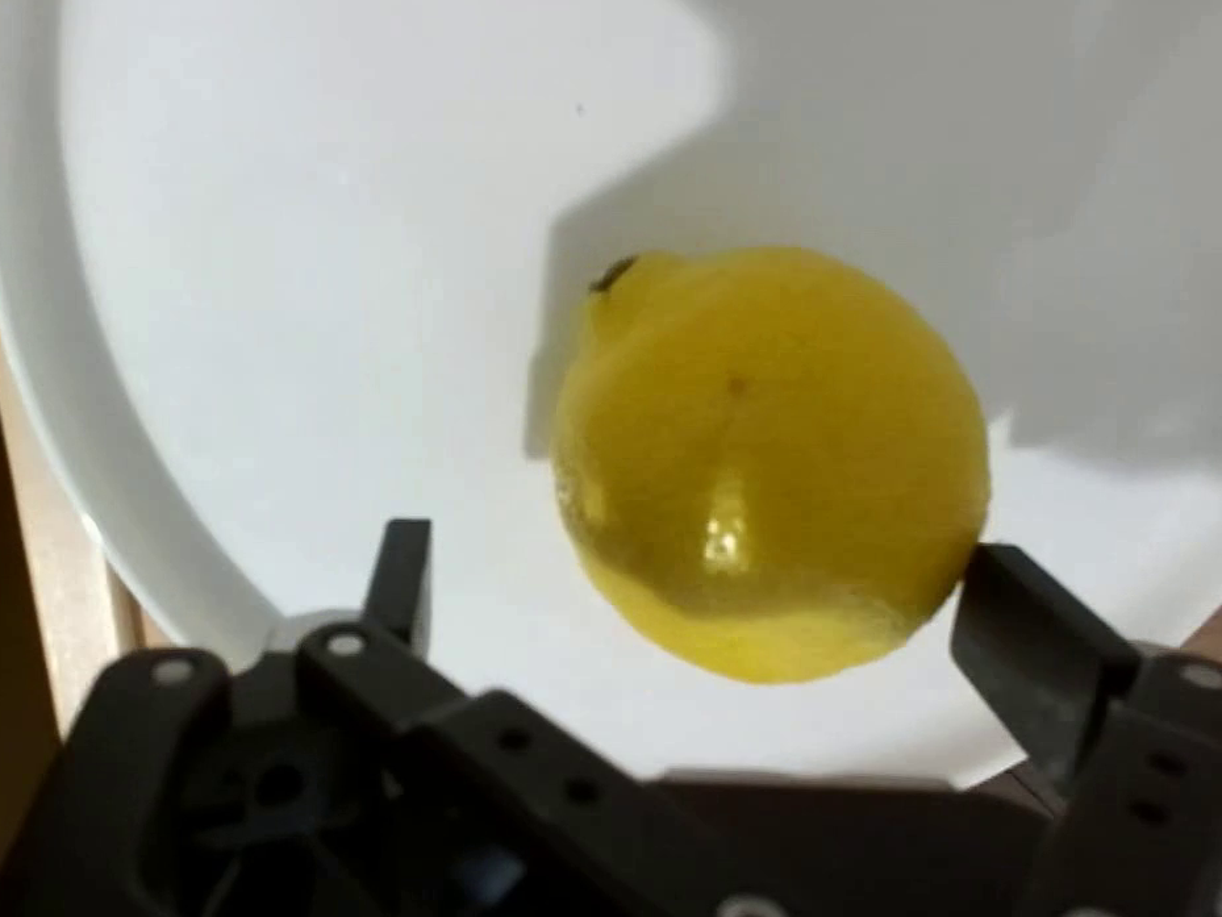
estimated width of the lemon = 2.6 inches.
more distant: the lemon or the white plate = The white plate.
